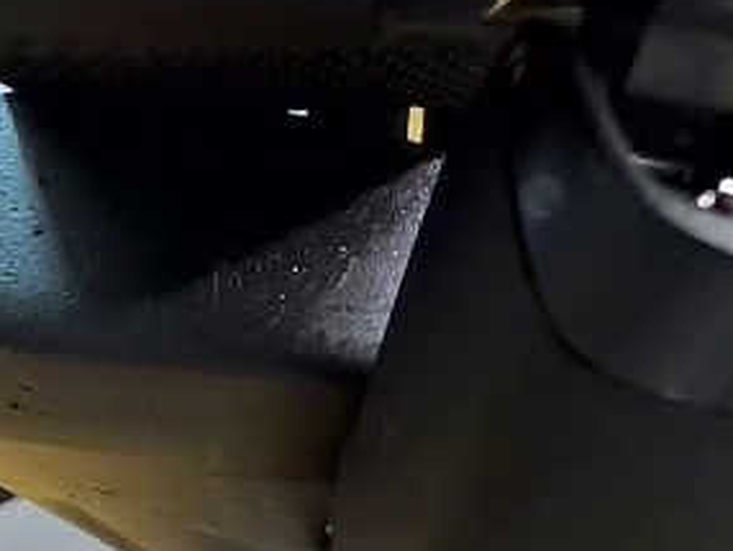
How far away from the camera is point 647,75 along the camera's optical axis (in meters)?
0.056

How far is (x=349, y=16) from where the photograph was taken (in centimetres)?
5.7

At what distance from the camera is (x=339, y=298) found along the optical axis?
7.0cm

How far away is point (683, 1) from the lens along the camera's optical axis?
0.173 ft

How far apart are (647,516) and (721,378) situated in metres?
0.013

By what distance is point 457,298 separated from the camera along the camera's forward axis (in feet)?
0.197

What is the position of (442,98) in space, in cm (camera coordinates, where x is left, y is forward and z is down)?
(-0.7, 7.3, -1.7)

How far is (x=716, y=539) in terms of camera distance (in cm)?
6.1

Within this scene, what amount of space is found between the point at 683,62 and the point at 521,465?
0.031 m

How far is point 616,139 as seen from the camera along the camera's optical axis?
0.054 m

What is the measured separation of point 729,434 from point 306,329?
0.033 m

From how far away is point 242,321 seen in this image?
0.069 metres

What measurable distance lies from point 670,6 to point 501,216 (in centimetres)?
1.8

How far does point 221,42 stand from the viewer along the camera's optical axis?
0.061 meters

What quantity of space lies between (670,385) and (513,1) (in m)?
0.029

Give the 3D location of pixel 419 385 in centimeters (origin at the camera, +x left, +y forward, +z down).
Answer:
(-0.4, 6.3, 0.9)

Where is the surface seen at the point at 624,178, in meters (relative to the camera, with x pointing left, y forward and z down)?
(-0.017, 0.052, -0.006)
